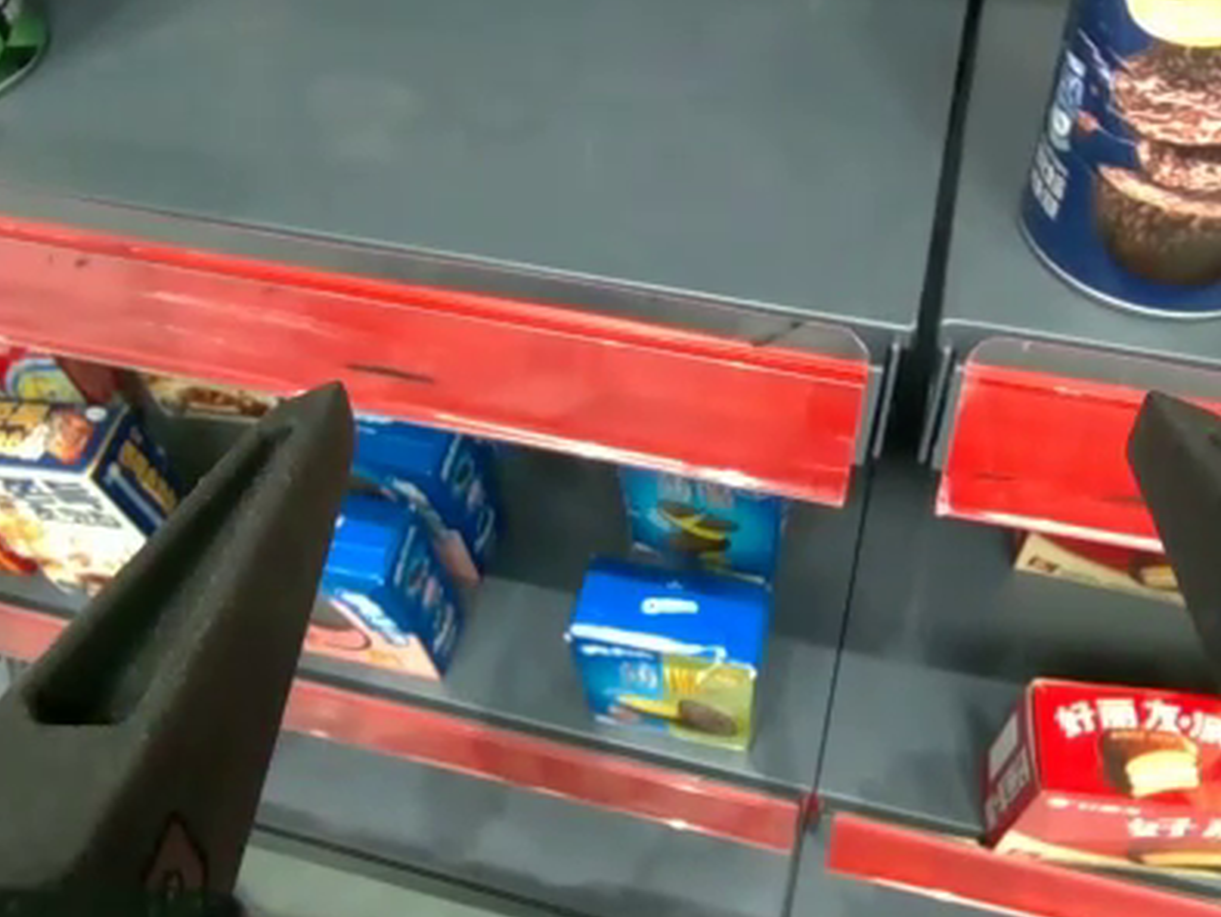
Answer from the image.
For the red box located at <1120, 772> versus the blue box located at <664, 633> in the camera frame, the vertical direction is down.
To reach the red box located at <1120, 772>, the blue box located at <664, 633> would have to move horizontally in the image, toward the right.
